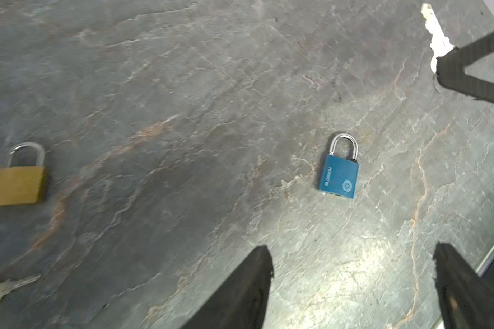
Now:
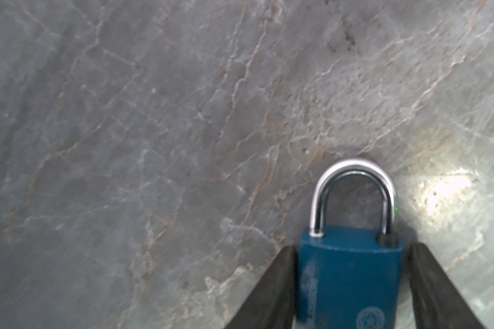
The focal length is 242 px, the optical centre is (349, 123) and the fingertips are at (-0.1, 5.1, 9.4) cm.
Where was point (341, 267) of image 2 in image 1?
[339, 164]
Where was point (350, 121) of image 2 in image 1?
[340, 123]
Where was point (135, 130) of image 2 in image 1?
[260, 118]
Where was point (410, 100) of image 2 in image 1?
[358, 119]
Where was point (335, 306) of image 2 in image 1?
[336, 178]
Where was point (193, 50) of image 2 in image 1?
[288, 94]
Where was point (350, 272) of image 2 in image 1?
[342, 166]
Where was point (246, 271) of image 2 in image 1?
[299, 177]
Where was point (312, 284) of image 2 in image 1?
[329, 169]
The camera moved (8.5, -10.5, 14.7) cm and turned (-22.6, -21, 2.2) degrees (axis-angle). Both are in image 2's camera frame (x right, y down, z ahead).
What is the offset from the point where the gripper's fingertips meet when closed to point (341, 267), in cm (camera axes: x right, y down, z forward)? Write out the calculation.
Match in image 1: (339, 164)
Lens distortion: small
Without the rotation = (339, 164) rotated by (22.6, 21, -2.2) degrees = (432, 64)
Parallax in y = 64 − 267 = -203 px
Pixels from centre = 64 − 123 = -59 px
Depth = (focal length × move down − pixels from centre × move ahead) / parallax = (242 × (-10.5) − (-59) × 14.7) / (-203) = (-2541 − (-867.3)) / (-203) = -1673.7 / (-203) = 8.2 cm
Right of the camera ≈ -0.3 cm
Down from the camera ≈ 4.6 cm
From the fingertips = (right, down, depth) − fingertips = (-0.3, 4.6, 8.2) − (-0.1, 5.1, 9.4) = (-0.2, -0.5, -1.2) cm
Between the fingers? yes
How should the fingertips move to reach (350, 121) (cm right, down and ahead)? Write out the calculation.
Match in image 1: (340, 123)
Lens distortion: small
Without the rotation = (340, 123) rotated by (22.6, 21, -2.2) degrees = (434, 16)
Parallax in y = 16 − 121 = -105 px
Pixels from centre = 16 − 123 = -107 px
Depth = (focal length × move down − pixels from centre × move ahead) / parallax = (242 × (-10.5) − (-107) × 14.7) / (-105) = (-2541 − (-1572.9)) / (-105) = -968.1 / (-105) = 9.2 cm
Right of the camera = (x − centre x) × depth / focal length = (350 − 349) × 9.2 / 242 = 0.0 cm
Down from the camera = (y − centre y) × depth / focal length = (121 − 123) × 9.2 / 242 = -0.1 cm
From the fingertips = (right, down, depth) − fingertips = (0.0, -0.1, 9.2) − (-0.1, 5.1, 9.4) = (0.1, -5.2, -0.2) cm
Between the fingers? no
